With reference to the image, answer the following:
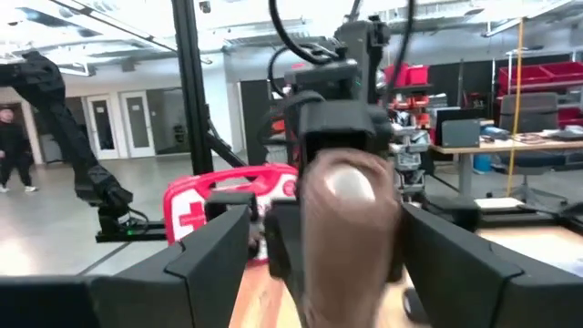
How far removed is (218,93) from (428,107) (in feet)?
12.164

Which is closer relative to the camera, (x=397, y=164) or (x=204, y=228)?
(x=204, y=228)

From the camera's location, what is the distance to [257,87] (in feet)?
15.550

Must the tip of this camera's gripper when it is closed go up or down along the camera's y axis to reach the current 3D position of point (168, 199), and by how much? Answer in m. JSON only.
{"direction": "down", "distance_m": 0.032}

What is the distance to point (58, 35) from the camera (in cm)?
419.8

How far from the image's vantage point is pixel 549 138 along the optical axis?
2.164 meters

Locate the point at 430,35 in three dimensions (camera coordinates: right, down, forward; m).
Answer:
(2.245, -2.137, 4.743)

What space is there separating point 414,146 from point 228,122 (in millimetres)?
3573

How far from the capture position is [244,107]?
4785 mm

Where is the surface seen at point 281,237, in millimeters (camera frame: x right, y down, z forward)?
(-6, 42, 173)

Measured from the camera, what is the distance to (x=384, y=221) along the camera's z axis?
9.4 centimetres

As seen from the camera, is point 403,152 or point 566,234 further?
point 403,152

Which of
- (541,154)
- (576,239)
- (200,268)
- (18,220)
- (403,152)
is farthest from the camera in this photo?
(18,220)

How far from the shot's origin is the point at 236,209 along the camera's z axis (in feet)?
0.327

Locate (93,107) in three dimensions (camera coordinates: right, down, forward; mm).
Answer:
(-3500, -1026, 5112)

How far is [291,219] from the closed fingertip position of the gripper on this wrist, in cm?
7.3

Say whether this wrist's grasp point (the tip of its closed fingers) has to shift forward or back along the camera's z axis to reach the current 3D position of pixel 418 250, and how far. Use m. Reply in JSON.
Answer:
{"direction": "back", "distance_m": 0.021}

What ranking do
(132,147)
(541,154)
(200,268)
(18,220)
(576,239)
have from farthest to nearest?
1. (132,147)
2. (18,220)
3. (541,154)
4. (576,239)
5. (200,268)

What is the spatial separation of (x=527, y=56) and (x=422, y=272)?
5901 millimetres

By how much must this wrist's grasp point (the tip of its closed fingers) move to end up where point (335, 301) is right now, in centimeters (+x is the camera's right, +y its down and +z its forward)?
(0.5, 2.9, -0.7)

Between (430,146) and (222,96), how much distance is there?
3737mm

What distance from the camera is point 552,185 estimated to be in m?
3.127

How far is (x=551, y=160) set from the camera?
265.1 cm

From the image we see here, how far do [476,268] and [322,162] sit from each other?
58mm

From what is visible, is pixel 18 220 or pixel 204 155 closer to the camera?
pixel 204 155

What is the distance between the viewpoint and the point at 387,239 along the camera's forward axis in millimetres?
96

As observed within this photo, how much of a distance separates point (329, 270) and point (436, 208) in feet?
0.355
